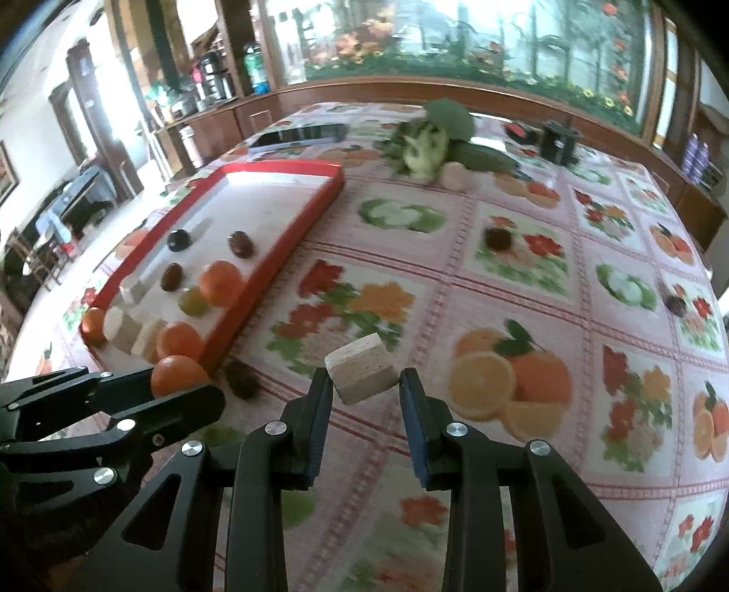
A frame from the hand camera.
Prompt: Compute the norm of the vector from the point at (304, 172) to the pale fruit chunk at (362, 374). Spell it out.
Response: eleven inches

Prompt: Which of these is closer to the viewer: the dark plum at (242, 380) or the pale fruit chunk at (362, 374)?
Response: the pale fruit chunk

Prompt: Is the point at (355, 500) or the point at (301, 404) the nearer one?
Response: the point at (301, 404)

